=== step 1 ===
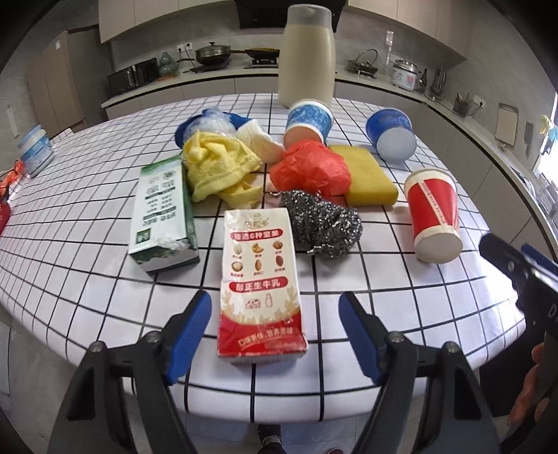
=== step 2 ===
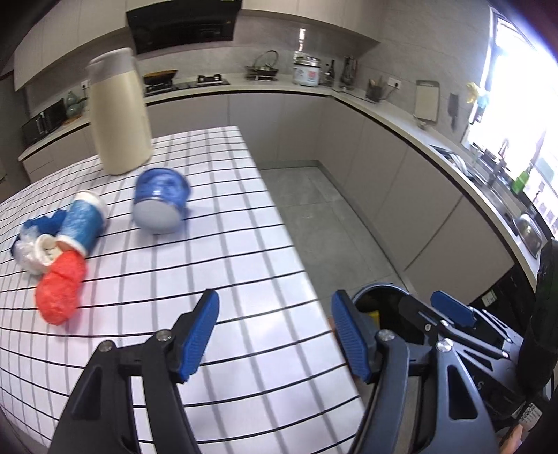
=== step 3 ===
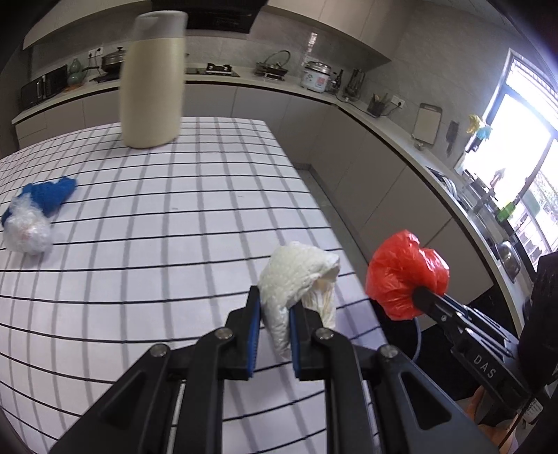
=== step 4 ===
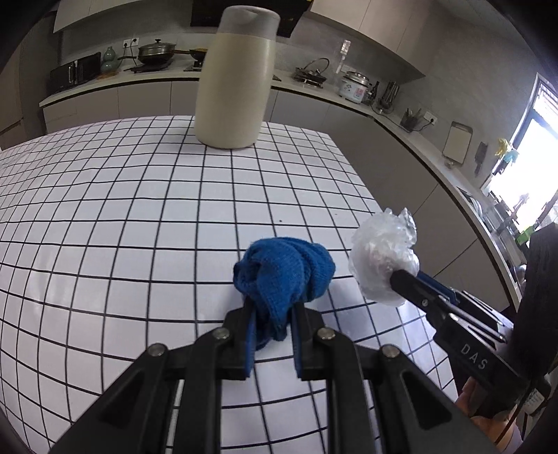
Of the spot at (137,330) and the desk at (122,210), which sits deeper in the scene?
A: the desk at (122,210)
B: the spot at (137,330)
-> A: the desk at (122,210)
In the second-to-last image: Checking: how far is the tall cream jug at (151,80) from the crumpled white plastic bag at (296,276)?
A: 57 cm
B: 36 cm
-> B: 36 cm
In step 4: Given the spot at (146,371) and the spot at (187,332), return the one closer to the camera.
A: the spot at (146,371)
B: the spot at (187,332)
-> A: the spot at (146,371)
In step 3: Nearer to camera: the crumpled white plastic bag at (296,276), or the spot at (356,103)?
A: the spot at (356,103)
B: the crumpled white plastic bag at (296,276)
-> B: the crumpled white plastic bag at (296,276)
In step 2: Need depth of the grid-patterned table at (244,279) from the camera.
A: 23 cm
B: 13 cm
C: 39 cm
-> A: 23 cm
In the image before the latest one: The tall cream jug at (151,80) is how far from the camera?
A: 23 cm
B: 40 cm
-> A: 23 cm
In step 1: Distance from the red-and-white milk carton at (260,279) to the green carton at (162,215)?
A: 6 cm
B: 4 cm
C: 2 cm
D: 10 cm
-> D: 10 cm
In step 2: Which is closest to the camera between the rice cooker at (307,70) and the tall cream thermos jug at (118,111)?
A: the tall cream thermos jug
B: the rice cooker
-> A: the tall cream thermos jug
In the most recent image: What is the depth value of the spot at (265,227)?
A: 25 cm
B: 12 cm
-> A: 25 cm
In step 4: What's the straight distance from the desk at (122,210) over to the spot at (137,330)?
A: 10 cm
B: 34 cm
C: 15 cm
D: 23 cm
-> C: 15 cm
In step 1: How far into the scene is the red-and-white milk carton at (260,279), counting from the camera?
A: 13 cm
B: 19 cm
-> A: 13 cm
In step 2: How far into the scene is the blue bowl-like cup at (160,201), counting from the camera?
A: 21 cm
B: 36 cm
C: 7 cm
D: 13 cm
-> A: 21 cm
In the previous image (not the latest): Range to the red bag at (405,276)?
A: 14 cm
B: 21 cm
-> A: 14 cm
